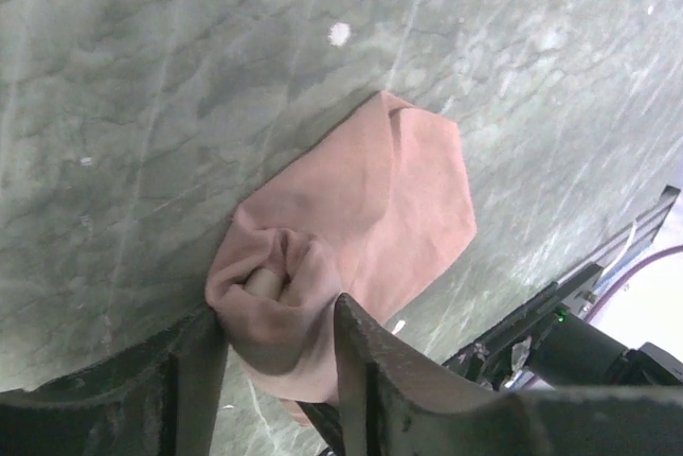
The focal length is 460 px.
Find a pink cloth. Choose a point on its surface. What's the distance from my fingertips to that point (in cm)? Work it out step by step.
Where the fingertips would meet: at (276, 298), depth ~ 14.9 cm
Pink cloth: at (357, 226), depth ~ 15.5 cm
Ahead = object depth - fingertip depth = 15.5 - 14.9 = 0.6 cm
Right of the fingertips ~ 2.7 cm
Down from the fingertips ~ -2.4 cm
Distance = sqrt(ahead**2 + right**2 + down**2) = sqrt(0.6**2 + 2.7**2 + (-2.4)**2) = 3.7 cm
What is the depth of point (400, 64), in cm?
14.8
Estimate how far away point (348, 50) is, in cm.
13.2
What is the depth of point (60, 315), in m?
0.117
